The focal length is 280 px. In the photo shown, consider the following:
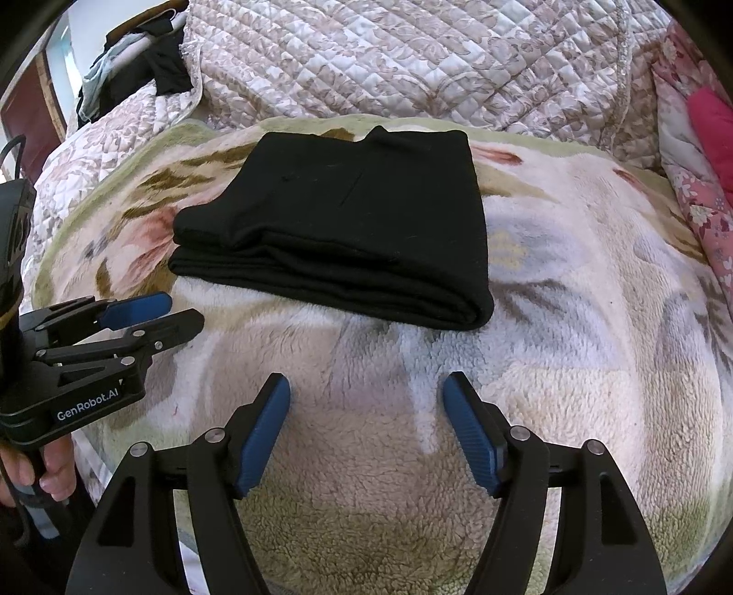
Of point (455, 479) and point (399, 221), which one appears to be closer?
point (455, 479)

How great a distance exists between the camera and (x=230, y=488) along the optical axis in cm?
5.7

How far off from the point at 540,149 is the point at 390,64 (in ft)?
0.779

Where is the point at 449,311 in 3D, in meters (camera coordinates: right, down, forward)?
(0.037, 0.002, 0.119)

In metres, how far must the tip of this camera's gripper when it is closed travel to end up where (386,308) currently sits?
0.037

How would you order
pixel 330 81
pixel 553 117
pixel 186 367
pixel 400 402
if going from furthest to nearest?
pixel 330 81 → pixel 553 117 → pixel 186 367 → pixel 400 402

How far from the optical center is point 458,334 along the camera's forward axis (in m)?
0.126

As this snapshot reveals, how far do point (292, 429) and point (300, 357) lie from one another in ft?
0.115

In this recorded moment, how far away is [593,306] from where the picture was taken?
11.9 cm

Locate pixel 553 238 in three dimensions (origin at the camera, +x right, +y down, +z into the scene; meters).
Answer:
(0.127, -0.046, 0.155)

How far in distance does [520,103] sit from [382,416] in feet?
1.373

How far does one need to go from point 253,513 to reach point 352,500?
0.137 feet

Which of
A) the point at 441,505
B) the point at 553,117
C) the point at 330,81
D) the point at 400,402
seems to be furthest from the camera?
the point at 330,81

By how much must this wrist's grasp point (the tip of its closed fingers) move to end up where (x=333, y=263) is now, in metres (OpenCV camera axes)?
(-0.015, -0.056, 0.001)

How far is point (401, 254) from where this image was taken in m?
0.118

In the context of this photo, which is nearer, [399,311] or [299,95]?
[399,311]

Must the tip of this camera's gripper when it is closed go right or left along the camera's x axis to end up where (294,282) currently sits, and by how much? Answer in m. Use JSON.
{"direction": "left", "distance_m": 0.037}

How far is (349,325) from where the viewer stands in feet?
0.447

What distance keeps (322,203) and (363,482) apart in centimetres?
13.5

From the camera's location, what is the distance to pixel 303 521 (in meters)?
0.082

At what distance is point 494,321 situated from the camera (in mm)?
128

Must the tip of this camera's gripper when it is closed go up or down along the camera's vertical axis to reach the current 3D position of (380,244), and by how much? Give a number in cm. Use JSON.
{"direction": "up", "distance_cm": 6.4}

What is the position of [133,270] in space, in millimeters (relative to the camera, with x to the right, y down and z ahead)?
(-226, -35, 204)

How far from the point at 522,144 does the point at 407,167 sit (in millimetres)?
208

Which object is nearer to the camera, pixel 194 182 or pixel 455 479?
pixel 455 479

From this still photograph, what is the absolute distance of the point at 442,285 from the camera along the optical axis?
0.114 meters

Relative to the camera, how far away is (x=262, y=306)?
0.496 ft
